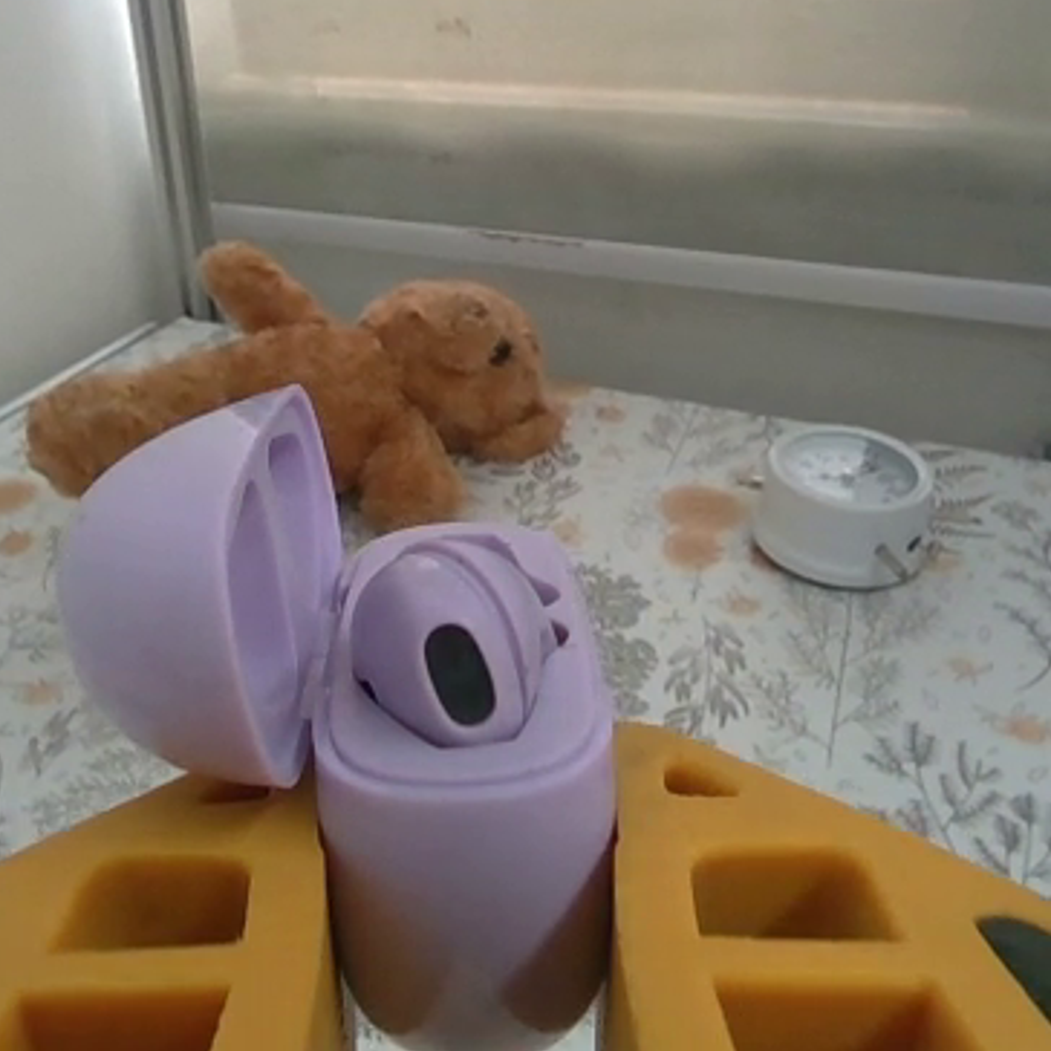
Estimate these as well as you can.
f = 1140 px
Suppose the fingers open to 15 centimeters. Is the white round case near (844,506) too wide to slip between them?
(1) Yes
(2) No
(2) No
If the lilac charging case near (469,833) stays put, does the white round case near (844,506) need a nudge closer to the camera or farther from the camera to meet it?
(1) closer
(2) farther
(1) closer
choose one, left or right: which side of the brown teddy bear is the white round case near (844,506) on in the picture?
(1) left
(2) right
(2) right
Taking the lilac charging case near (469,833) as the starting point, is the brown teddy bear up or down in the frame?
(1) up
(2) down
(1) up
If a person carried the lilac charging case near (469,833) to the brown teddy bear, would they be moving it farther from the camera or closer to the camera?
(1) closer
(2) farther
(2) farther
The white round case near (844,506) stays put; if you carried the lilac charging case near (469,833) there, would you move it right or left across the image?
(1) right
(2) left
(1) right
